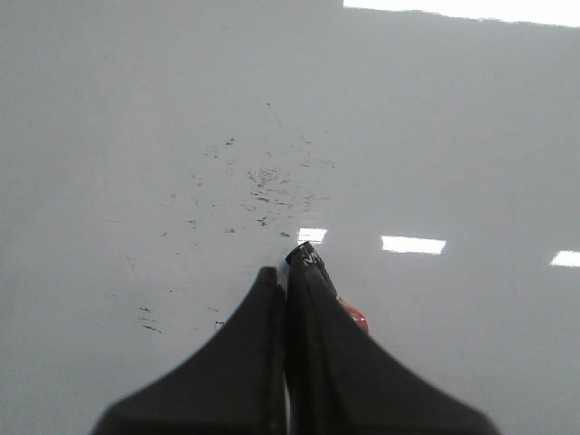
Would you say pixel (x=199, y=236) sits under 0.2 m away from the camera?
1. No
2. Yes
1
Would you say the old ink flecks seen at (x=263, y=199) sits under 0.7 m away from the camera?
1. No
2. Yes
2
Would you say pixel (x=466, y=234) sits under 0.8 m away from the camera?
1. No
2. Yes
2
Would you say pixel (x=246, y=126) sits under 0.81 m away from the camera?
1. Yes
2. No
1
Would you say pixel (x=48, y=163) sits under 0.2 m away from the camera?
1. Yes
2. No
2
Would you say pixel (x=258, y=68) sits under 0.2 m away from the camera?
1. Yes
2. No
2
